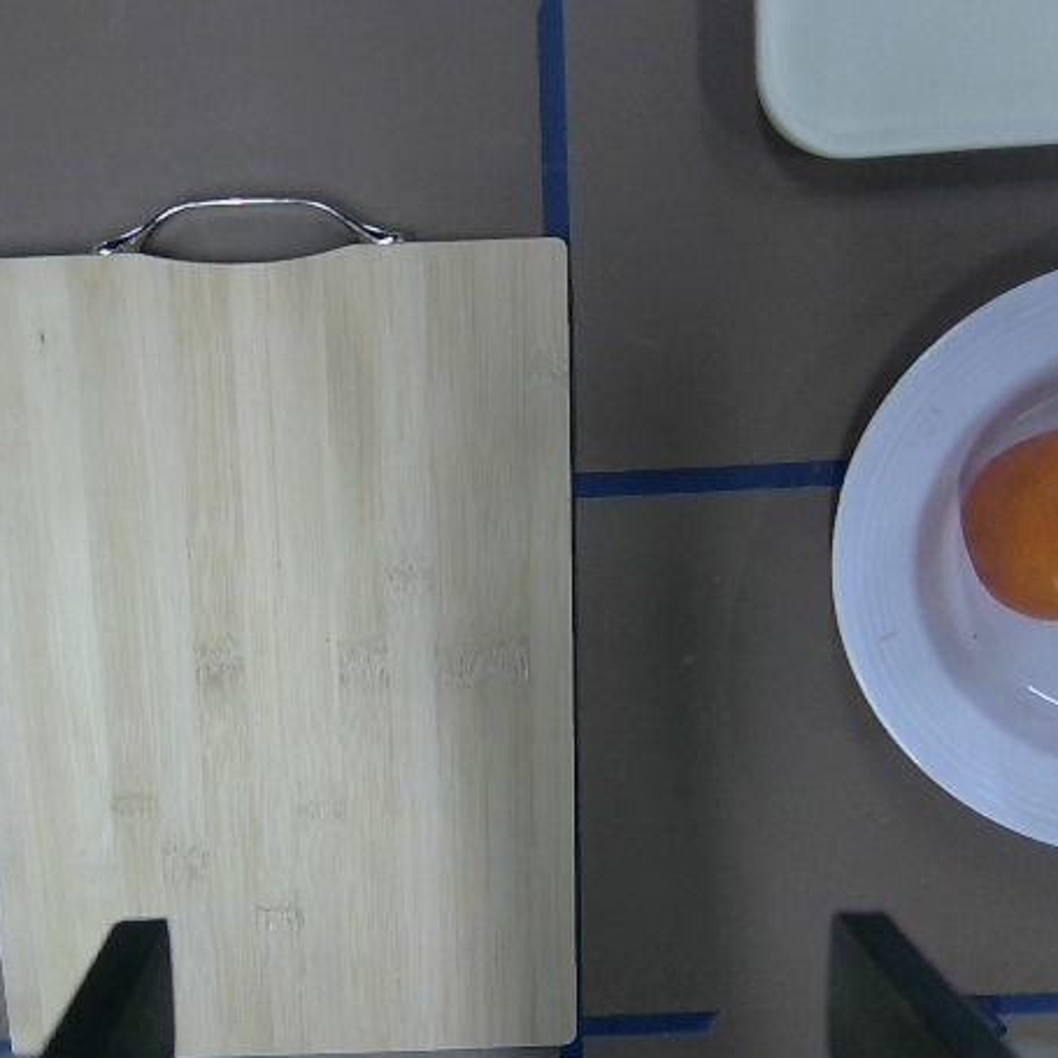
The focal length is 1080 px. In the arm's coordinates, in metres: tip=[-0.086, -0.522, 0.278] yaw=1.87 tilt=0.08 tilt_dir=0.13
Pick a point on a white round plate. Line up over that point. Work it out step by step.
White round plate: at (1012, 708)
Going straight down, the gripper lands at: (446, 583)
Gap right in the picture ~ 0.228 m
Gap up in the picture ~ -0.054 m
Picture right, in the arm's axes = (cos(yaw), sin(yaw)) = (cos(1.87), sin(1.87)) = (-0.295, 0.956)
Picture up, in the arm's axes = (-sin(yaw), cos(yaw)) = (-0.956, -0.295)
Move = gap right * picture right + gap up * picture up = 0.228 * (-0.295, 0.956) + (-0.054) * (-0.956, -0.295) = (-0.016, 0.234) m
New position = tip + move = (-0.086, -0.522) + (-0.016, 0.234) = (-0.102, -0.288) m
Distance to move = sqrt((-0.016)**2 + 0.234**2) = 0.235 m
Already lined up (within 0.02 m)? 0.235 >= 0.02, so no
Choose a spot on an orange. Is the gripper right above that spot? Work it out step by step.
Orange: at (1054, 510)
Going straight down, the gripper lands at: (446, 583)
Gap right in the picture ~ 0.216 m
Gap up in the picture ~ 0.032 m
Picture right, in the arm's axes = (cos(yaw), sin(yaw)) = (cos(1.87), sin(1.87)) = (-0.295, 0.956)
Picture up, in the arm's axes = (-sin(yaw), cos(yaw)) = (-0.956, -0.295)
Move = gap right * picture right + gap up * picture up = 0.216 * (-0.295, 0.956) + 0.032 * (-0.956, -0.295) = (-0.094, 0.197) m
New position = tip + move = (-0.086, -0.522) + (-0.094, 0.197) = (-0.180, -0.325) m
Distance to move = sqrt((-0.094)**2 + 0.197**2) = 0.218 m
Lined up (within 0.02 m)? 0.218 >= 0.02, so no
